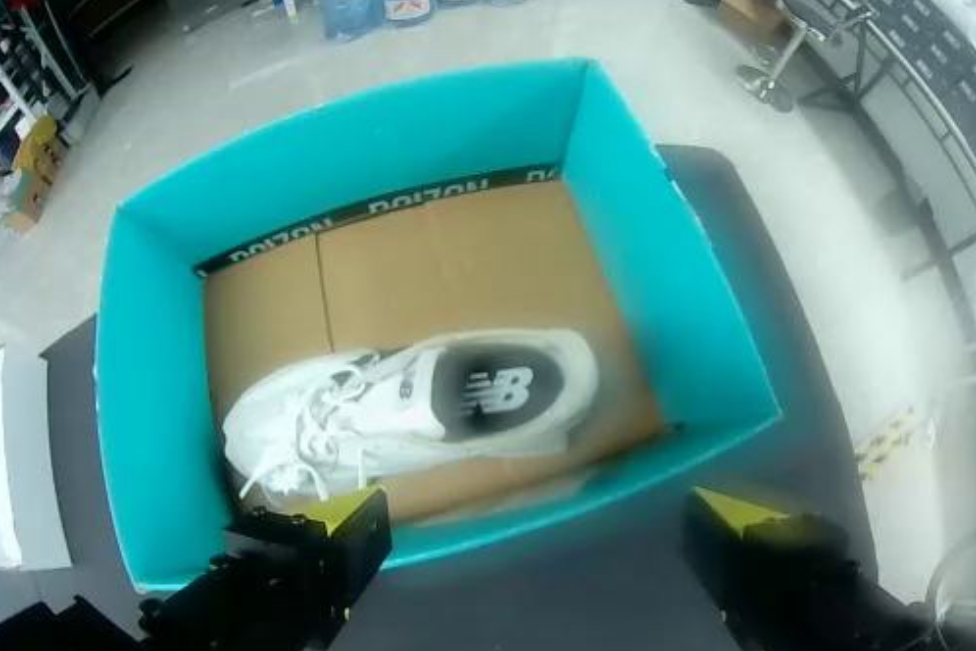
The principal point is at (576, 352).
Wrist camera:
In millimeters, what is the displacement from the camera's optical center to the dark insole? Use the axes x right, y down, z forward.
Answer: -37, 33, 293
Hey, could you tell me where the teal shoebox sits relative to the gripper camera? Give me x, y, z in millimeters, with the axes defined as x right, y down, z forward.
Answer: -136, -154, 280
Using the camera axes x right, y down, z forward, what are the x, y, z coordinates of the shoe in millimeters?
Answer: -131, 50, 234
